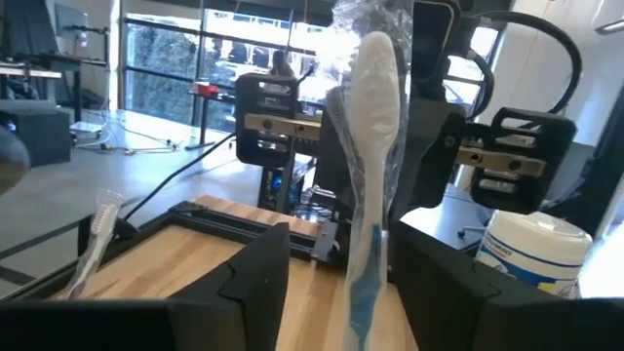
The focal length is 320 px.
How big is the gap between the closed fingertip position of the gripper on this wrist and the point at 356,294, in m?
0.021

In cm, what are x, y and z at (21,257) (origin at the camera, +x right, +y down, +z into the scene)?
(-156.8, 42.7, 167.8)

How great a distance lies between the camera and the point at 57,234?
1.924 m

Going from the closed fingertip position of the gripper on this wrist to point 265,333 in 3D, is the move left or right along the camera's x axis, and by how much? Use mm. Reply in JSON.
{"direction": "left", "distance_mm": 21}

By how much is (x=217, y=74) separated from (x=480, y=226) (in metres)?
3.862

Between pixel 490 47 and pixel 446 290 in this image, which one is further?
pixel 490 47

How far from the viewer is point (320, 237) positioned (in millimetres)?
653

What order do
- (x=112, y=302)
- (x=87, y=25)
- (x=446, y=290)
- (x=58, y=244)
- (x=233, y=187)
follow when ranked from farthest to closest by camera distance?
(x=87, y=25) → (x=233, y=187) → (x=58, y=244) → (x=446, y=290) → (x=112, y=302)

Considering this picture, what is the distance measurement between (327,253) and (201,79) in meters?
4.450

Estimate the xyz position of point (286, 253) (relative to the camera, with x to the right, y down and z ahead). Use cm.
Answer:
(-0.8, 2.2, 9.2)

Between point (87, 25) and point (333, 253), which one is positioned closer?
point (333, 253)

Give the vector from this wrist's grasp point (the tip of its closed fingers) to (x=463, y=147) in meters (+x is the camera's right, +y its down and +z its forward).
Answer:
(0.073, -0.036, 0.065)

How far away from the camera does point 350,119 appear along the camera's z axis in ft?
0.311

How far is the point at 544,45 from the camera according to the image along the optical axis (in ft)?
11.484

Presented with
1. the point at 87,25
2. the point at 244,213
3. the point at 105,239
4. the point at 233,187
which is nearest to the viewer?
the point at 105,239

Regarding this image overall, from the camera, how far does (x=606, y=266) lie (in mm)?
2917

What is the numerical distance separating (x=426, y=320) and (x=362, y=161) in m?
0.046

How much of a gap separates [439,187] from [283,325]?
34.3cm

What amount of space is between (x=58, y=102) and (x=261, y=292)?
181.06 inches

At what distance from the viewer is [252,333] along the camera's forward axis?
0.204 ft

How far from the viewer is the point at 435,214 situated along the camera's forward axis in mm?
3371

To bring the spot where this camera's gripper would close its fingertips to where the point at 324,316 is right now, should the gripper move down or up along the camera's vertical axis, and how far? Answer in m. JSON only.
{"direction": "down", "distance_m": 0.183}

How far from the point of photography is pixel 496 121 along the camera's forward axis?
17.5 cm

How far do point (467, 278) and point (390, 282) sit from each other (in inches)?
21.77

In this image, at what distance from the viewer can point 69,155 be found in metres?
3.069

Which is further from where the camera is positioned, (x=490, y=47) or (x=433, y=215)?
(x=490, y=47)

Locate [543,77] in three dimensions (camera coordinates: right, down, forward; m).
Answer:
(2.631, -1.158, 3.579)
